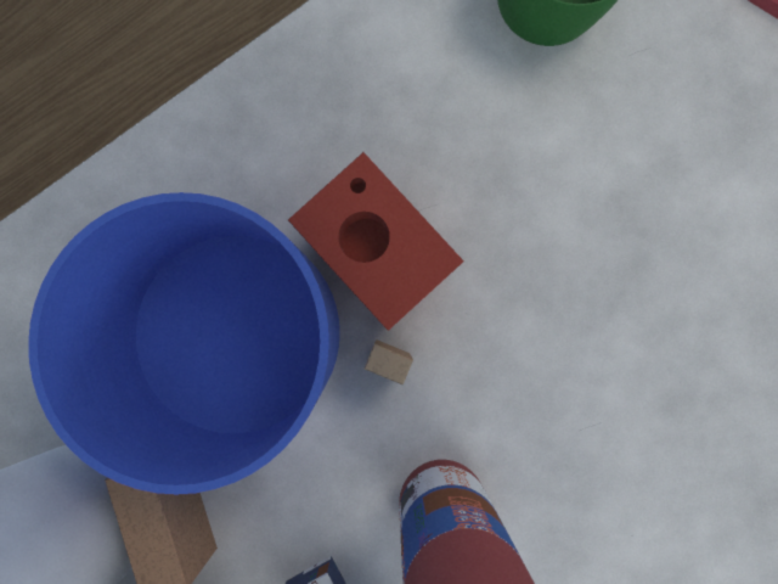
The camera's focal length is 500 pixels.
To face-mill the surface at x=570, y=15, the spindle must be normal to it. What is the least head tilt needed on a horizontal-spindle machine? Approx. 2°
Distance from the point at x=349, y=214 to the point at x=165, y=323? Approx. 6 in
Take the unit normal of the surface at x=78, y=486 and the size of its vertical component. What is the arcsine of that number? Approx. 0°
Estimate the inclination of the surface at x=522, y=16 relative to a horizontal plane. Approx. 84°
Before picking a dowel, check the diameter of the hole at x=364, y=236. Approx. 1 in
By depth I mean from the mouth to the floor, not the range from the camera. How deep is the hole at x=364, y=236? Approx. 1 in
